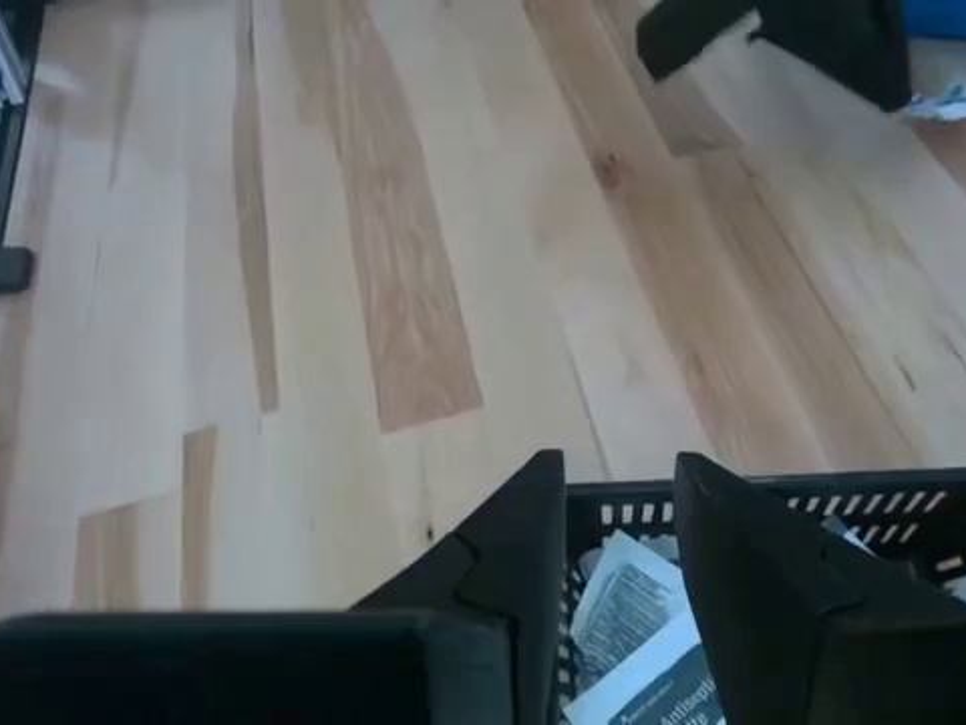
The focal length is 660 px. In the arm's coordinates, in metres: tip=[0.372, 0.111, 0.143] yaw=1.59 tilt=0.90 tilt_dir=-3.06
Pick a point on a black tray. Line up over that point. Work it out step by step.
Black tray: pixel (880, 502)
Where the gripper would land: (627, 605)
Offset right in the picture ≈ 0.083 m
Offset up in the picture ≈ 0.030 m
Picture right, in the arm's axes = (cos(yaw), sin(yaw)) = (cos(1.59), sin(1.59)) = (-0.019, 1.000)
Picture up, in the arm's axes = (-sin(yaw), cos(yaw)) = (-1.000, -0.019)
Move = offset right * picture right + offset up * picture up = 0.083 * (-0.019, 1.000) + 0.030 * (-1.000, -0.019) = (-0.032, 0.082) m
New position = tip + move = (0.372, 0.111) + (-0.032, 0.082) = (0.340, 0.193) m
Length of the move = sqrt((-0.032)^2 + 0.082^2) = 0.088 m
Already lined up (within 0.02 m)? 0.088 >= 0.02, so no
